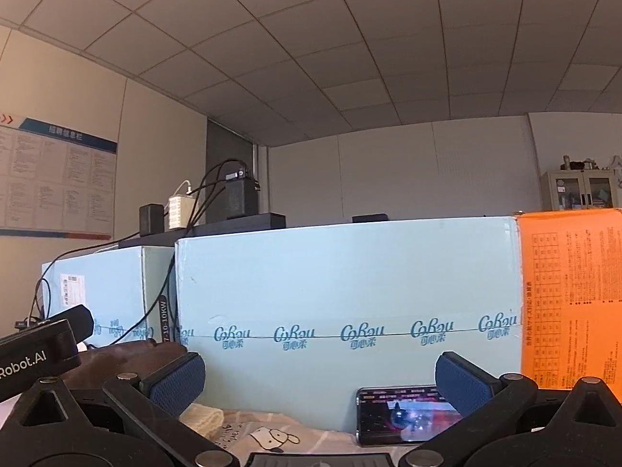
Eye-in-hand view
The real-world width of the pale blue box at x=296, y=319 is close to 8.3 inches.
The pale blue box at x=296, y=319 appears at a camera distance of 17.6 inches.
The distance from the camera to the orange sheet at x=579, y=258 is 15.7 inches.
